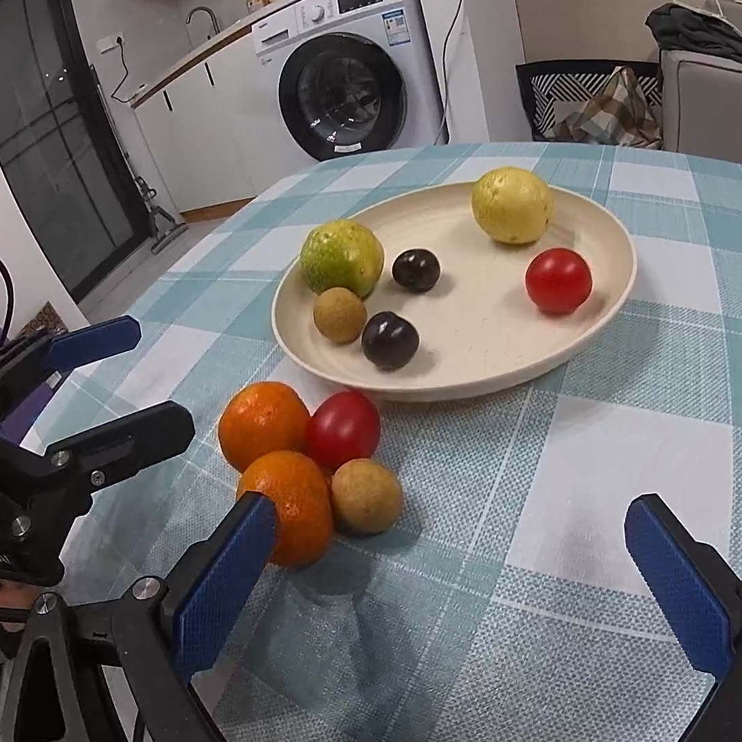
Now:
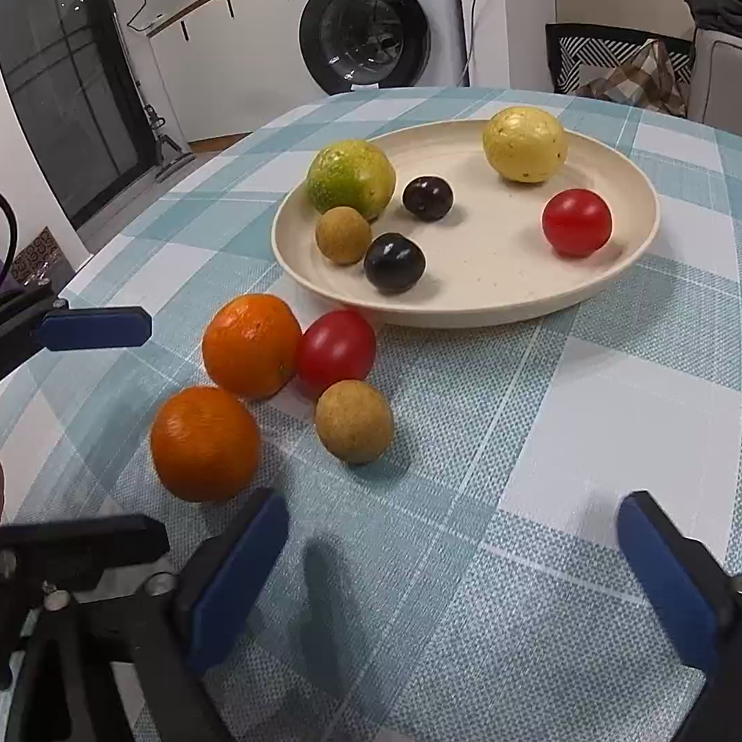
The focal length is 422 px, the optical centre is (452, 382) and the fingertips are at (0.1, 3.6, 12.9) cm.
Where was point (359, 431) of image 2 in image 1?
[372, 504]
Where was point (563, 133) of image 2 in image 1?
[546, 190]
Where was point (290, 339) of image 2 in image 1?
[299, 424]
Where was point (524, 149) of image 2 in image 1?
[513, 211]
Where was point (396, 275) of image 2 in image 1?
[392, 352]
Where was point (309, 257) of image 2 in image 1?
[309, 339]
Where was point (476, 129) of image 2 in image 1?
[459, 193]
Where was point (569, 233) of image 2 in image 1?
[553, 293]
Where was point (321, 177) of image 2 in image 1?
[313, 260]
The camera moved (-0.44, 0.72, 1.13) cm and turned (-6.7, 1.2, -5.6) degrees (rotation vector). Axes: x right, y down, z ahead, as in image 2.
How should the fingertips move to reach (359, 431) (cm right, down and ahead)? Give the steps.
Match in image 1: (372, 504)
Lens distortion: too large to triangulate
Depth: about 12.3 cm
Right of the camera = (x - centre x) * depth / focal length = (359 - 452) * 12.3 / 422 = -2.7 cm
Down from the camera = (y - centre y) * depth / focal length = (431 - 382) * 12.3 / 422 = 1.4 cm
Offset = (right, down, depth) - fingertips = (-2.7, 1.4, 12.3) - (0.1, 3.6, 12.9) = (-2.8, -2.2, -0.6) cm
Between the fingers? no
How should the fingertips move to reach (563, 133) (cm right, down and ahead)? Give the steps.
Match in image 1: (546, 190)
Lens distortion: too large to triangulate
Depth: about 20.4 cm
Right of the camera: about 6.3 cm
Down from the camera: about -14.2 cm
Offset = (right, down, depth) - fingertips = (6.3, -14.2, 20.4) - (0.1, 3.6, 12.9) = (6.2, -17.8, 7.5) cm
Between the fingers? no
